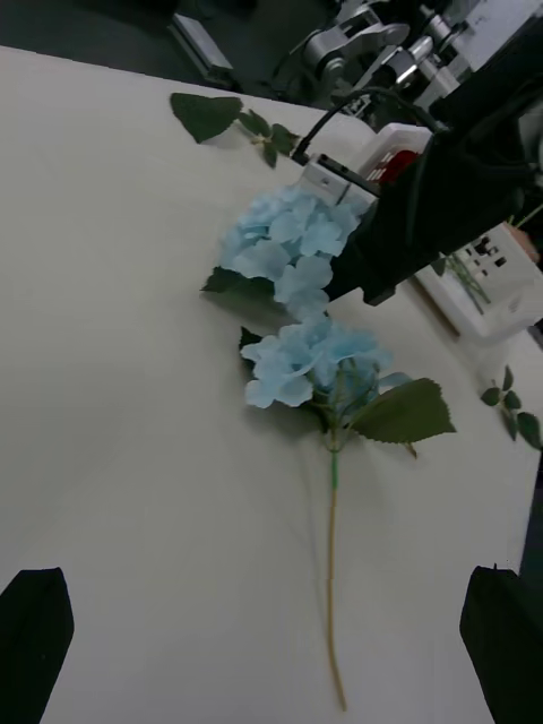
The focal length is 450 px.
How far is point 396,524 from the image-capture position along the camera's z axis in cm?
40.4

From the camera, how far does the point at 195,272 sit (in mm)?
410

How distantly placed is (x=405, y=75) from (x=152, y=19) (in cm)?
144.7

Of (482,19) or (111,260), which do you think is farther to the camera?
(482,19)

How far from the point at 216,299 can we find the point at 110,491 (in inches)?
8.01

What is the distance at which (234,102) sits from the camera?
1.796 ft

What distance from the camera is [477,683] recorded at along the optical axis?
36.7cm

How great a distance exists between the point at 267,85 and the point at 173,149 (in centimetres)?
259.5

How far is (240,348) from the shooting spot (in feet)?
1.29

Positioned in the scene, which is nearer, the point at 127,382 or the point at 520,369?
the point at 127,382

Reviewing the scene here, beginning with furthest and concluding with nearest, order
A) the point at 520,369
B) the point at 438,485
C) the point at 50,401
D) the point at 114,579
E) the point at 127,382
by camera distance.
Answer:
1. the point at 520,369
2. the point at 438,485
3. the point at 127,382
4. the point at 50,401
5. the point at 114,579

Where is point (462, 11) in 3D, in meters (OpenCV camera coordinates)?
(0.804, -1.464, 1.829)

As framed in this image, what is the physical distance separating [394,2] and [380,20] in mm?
78

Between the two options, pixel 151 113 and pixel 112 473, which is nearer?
pixel 112 473

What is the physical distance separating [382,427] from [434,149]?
24.8 centimetres

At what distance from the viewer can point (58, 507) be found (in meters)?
0.24

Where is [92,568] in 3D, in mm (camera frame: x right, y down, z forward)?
(-96, 112, 239)

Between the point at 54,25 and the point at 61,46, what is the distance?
132 millimetres

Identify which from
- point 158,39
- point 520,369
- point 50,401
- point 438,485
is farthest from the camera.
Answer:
point 158,39

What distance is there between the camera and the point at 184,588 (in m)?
0.26

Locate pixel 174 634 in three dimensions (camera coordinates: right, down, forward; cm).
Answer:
(-5.3, 15.3, 24.7)

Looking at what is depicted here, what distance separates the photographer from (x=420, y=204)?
1.152 feet

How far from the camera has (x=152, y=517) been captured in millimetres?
272
